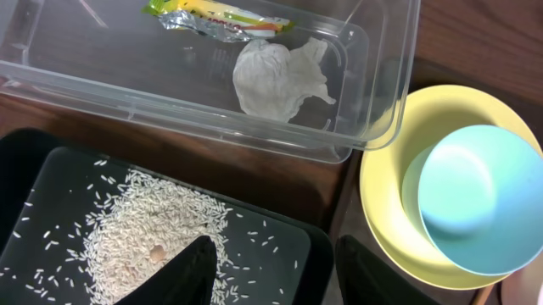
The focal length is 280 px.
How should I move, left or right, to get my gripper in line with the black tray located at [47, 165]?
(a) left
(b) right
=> (a)
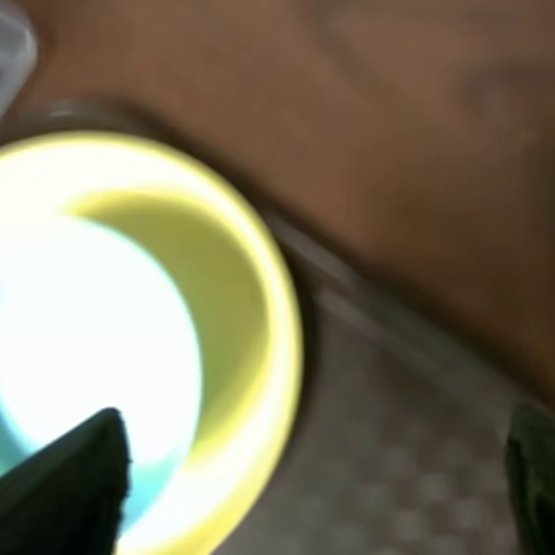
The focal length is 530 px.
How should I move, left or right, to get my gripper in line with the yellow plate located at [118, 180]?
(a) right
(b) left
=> (b)
